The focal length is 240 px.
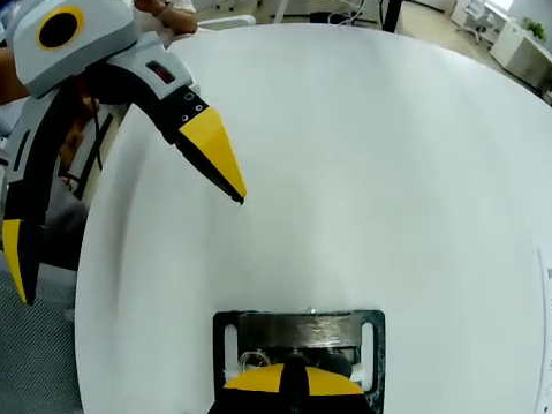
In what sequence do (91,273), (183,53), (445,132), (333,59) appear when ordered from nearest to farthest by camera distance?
(91,273) → (445,132) → (333,59) → (183,53)

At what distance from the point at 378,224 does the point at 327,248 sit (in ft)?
0.174

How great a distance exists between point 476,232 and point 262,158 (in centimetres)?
24.0

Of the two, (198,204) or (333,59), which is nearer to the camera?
(198,204)

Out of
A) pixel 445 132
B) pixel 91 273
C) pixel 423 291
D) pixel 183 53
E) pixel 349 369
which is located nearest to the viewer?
pixel 349 369

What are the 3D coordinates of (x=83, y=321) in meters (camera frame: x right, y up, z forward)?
(-0.219, -0.114, 0.189)

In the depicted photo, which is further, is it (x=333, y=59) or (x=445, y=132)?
(x=333, y=59)

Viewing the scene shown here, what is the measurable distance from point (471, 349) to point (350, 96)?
0.316m

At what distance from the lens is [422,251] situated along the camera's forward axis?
0.193m

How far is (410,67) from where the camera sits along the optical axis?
31.4cm

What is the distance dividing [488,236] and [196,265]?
0.992 ft

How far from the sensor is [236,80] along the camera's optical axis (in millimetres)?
310

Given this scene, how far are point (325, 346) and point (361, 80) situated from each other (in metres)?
0.324

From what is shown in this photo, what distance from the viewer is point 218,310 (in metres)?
0.187

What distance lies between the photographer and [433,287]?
178 millimetres

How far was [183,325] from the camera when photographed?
0.601 feet

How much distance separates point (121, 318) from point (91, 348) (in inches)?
2.52

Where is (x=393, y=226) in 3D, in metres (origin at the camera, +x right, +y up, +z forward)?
(0.107, -0.015, 0.205)

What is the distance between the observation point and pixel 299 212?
21.8 centimetres

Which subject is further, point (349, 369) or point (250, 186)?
point (250, 186)

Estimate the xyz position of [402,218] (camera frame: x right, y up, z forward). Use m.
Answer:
(0.118, -0.007, 0.208)

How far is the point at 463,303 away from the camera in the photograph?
167 millimetres

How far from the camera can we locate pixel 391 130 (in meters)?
0.253
